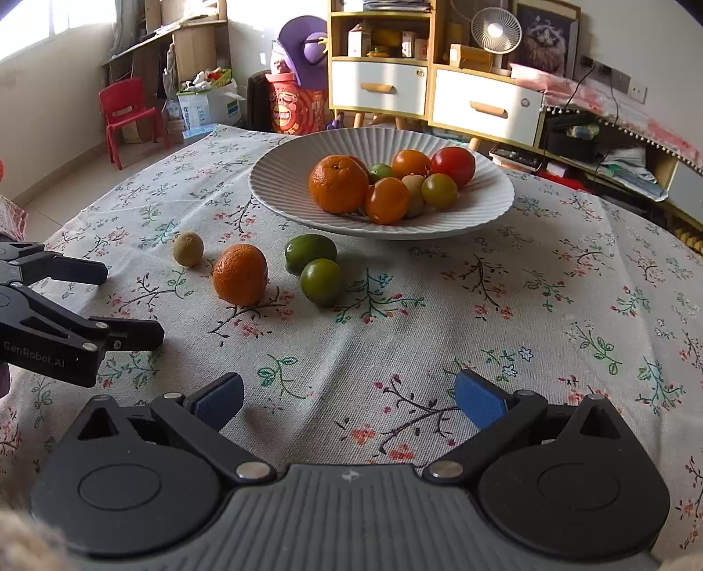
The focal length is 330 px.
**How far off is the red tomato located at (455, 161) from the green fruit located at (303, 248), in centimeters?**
Approximately 13.9 cm.

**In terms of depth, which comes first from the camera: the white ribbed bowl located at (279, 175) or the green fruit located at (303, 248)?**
The green fruit.

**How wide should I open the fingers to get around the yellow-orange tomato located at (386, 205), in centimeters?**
Approximately 2.6 cm.

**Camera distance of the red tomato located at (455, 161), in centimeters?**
Approximately 22.9 cm.

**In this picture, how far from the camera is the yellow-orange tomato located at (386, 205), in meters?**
Approximately 0.206 m.

